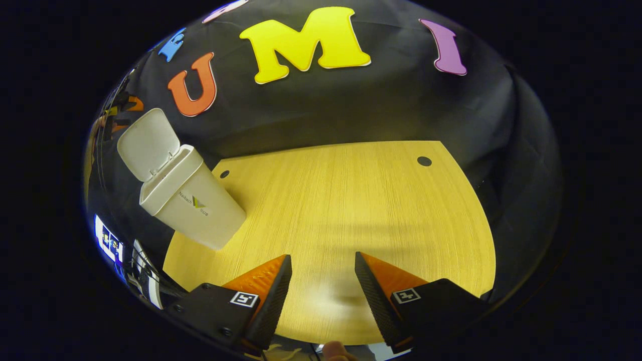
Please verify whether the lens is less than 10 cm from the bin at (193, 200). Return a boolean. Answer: false
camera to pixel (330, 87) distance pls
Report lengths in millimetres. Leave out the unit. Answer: 410
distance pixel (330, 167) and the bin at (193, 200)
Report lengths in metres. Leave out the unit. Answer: 0.430
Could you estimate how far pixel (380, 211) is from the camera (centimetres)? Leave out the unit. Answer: 38.6
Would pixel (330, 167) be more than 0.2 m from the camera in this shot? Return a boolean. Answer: true
